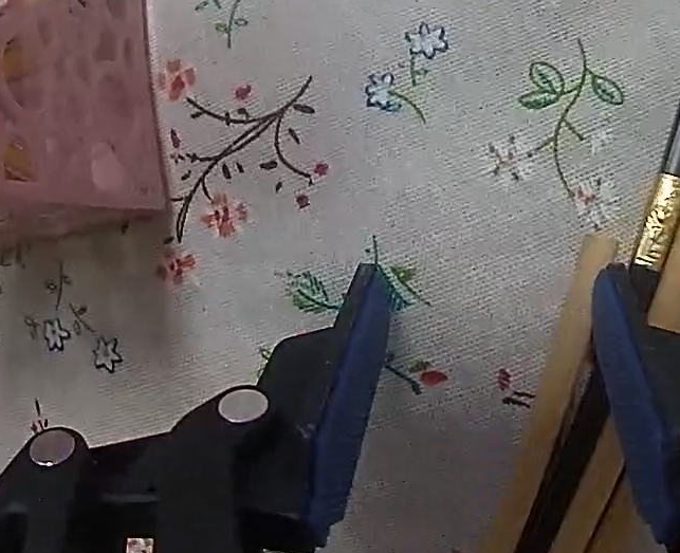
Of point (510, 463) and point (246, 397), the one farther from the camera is point (510, 463).
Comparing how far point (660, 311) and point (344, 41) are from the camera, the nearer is point (660, 311).
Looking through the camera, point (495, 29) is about 13.3 centimeters away.
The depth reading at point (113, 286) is 16.1 centimeters.
